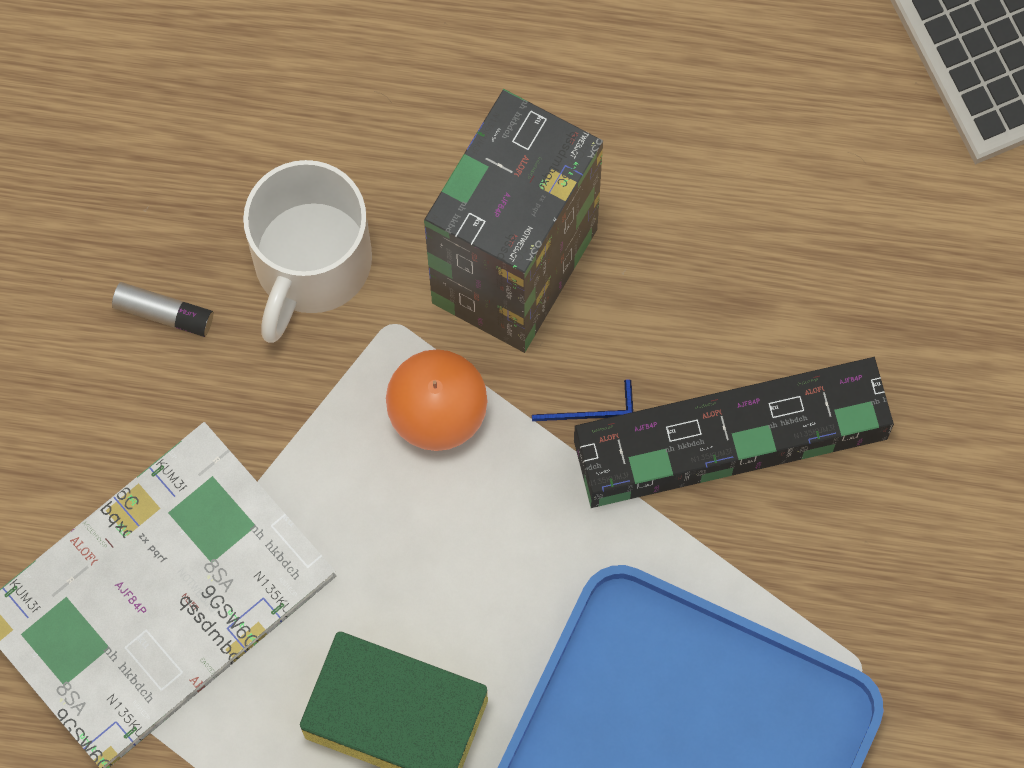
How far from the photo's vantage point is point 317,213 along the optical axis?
2010 mm

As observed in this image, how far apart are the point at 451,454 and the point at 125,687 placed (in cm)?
25.9

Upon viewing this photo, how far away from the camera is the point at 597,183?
1914 mm

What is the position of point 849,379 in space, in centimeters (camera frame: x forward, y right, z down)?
(193.9, 21.8, -0.3)

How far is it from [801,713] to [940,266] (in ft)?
1.044

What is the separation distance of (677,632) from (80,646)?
0.382 m

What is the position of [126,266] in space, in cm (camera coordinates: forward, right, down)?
(200.4, -25.7, -7.8)

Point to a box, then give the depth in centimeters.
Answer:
[732,432], 192.9 centimeters

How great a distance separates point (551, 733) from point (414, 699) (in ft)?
0.312

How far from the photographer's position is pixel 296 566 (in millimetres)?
1929

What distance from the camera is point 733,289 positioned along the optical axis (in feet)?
6.554

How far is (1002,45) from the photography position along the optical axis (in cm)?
203.2

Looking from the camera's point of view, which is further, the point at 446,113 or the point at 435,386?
the point at 446,113

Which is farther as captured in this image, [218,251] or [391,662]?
[218,251]

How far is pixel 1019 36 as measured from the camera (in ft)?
6.672

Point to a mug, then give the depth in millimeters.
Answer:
(306, 241), 2004 millimeters

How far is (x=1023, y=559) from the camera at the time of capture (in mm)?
1944

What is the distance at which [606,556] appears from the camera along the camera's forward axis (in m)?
1.945
